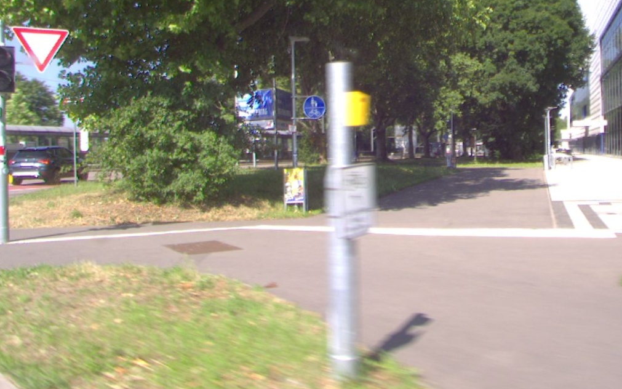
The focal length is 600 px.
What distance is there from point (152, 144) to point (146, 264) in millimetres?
8848

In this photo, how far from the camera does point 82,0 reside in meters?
13.9

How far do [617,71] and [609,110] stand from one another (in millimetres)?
8907

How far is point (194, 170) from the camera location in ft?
50.4

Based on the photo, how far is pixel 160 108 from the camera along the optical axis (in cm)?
1530

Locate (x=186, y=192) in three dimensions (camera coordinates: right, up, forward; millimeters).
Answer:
(-3036, 66, 15787)

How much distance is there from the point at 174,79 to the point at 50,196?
173 inches

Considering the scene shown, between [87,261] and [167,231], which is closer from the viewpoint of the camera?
[87,261]

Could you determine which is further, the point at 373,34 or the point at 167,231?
the point at 373,34

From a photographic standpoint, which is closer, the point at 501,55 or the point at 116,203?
the point at 116,203

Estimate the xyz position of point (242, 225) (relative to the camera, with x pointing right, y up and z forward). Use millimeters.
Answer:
(-1350, -594, 12814)

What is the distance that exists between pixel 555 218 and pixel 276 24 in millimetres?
11797

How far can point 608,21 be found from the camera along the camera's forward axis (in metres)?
64.8

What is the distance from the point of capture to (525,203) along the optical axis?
53.7 ft

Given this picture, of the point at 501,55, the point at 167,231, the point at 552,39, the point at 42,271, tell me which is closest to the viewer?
the point at 42,271

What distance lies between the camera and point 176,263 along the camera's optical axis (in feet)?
27.4

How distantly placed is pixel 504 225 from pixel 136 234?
273 inches

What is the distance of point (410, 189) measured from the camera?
2504 cm

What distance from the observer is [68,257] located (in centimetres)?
899

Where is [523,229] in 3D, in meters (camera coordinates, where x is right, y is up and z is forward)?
(4.05, -0.66, 11.17)

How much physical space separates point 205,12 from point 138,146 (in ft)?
12.5

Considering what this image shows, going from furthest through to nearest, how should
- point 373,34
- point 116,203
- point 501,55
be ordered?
point 501,55
point 373,34
point 116,203

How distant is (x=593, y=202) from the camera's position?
1557 centimetres
